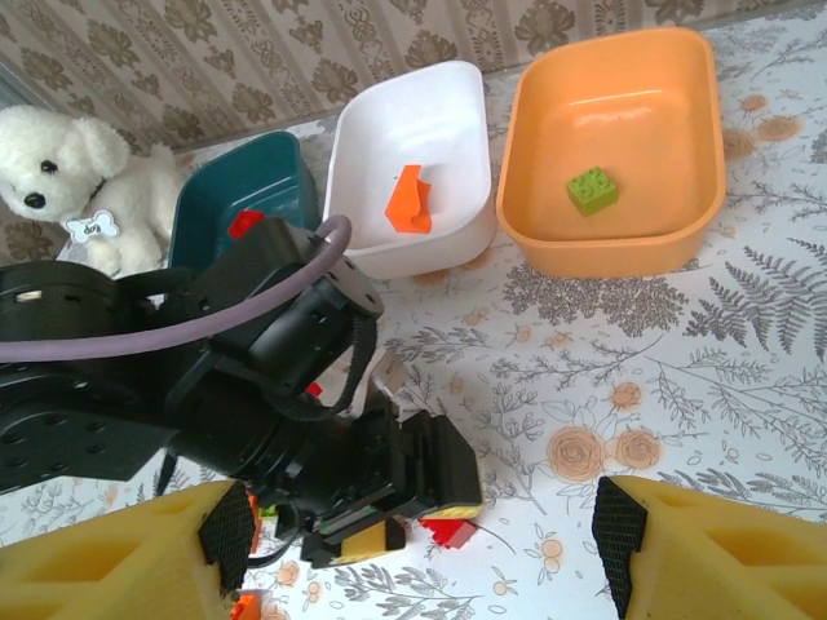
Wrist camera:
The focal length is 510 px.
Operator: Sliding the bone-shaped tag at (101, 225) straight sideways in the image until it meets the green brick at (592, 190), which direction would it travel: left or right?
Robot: right
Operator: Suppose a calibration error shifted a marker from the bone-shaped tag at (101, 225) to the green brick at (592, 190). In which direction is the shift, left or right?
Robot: right
